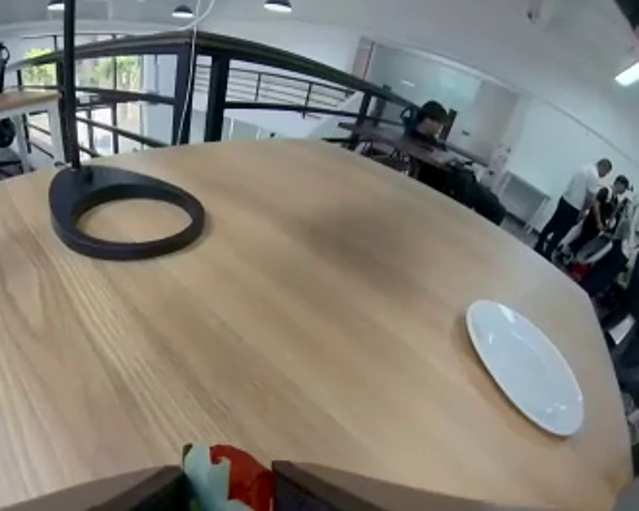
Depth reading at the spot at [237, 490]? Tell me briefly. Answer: The camera is 76 millimetres from the spot at [237, 490].
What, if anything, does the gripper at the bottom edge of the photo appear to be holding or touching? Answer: A red and pale teal object
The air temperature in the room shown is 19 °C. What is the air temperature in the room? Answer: 19 °C
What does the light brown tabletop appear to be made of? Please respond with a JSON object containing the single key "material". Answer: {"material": "wood"}
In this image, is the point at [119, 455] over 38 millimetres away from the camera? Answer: Yes.
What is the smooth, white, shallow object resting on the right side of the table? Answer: It is a plate.
